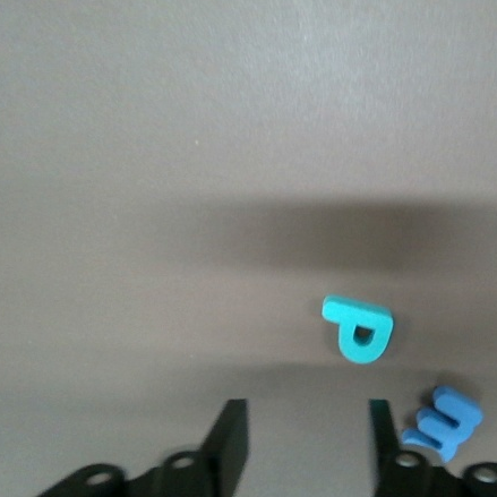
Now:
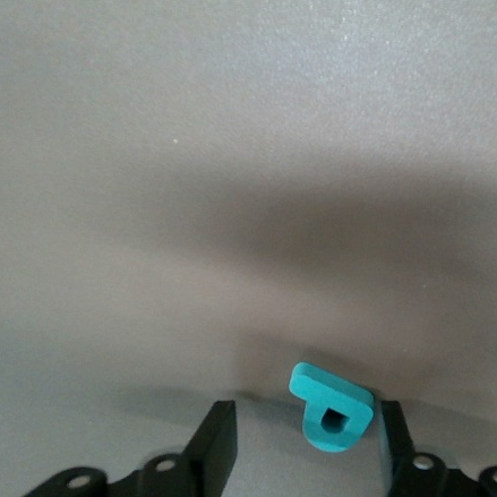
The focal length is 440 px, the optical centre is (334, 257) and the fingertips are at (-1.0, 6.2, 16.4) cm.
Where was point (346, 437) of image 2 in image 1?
[374, 348]
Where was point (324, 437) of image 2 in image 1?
[356, 349]
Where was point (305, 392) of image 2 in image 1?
[336, 315]
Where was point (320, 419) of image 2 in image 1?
[352, 335]
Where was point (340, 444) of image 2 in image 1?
[370, 353]
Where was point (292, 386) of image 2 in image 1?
[325, 312]
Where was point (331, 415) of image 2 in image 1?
[360, 330]
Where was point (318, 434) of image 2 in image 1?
[352, 350]
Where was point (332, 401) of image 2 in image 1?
[359, 319]
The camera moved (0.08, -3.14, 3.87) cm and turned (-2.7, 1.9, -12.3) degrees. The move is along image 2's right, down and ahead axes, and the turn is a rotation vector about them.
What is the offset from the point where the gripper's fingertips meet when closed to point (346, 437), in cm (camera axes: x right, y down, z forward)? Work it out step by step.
Match in image 1: (374, 348)
Lens distortion: small
With the camera's turn undone = (374, 348) rotated by (2.7, -1.9, 12.3) degrees = (341, 331)
Disparity in y = 331 - 437 = -106 px
Pixels from centre = 331 - 257 = 74 px
Depth = (focal length × move down - pixels from centre × move ahead) / disparity = (440 × (-3.14) - 74 × 3.87) / (-106) = (-1381.6 - 286.38) / (-106) = -1667.98 / (-106) = 15.7 cm
Right of the camera = (x - centre x) × depth / focal length = (346 - 334) × 15.7 / 440 = 0.4 cm
Down from the camera = (y - centre y) × depth / focal length = (437 - 257) × 15.7 / 440 = 6.4 cm
Offset = (right, down, depth) - fingertips = (0.4, 6.4, 15.7) - (-1.0, 6.2, 16.4) = (1.4, 0.2, -0.7) cm
Between the fingers? yes
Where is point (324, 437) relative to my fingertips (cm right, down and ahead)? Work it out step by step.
Match in image 1: (356, 349)
Lens distortion: small
With the camera's turn undone = (356, 349) rotated by (2.7, -1.9, 12.3) degrees = (324, 329)
Disparity in y = 329 - 437 = -108 px
Pixels from centre = 329 - 257 = 72 px
Depth = (focal length × move down - pixels from centre × move ahead) / disparity = (440 × (-3.14) - 72 × 3.87) / (-108) = (-1381.6 - 278.64) / (-108) = -1660.24 / (-108) = 15.4 cm
Right of the camera = (x - centre x) × depth / focal length = (324 - 334) × 15.4 / 440 = -0.3 cm
Down from the camera = (y - centre y) × depth / focal length = (437 - 257) × 15.4 / 440 = 6.3 cm
Offset = (right, down, depth) - fingertips = (-0.3, 6.3, 15.4) - (-1.0, 6.2, 16.4) = (0.7, 0.1, -1.0) cm
Between the fingers? yes
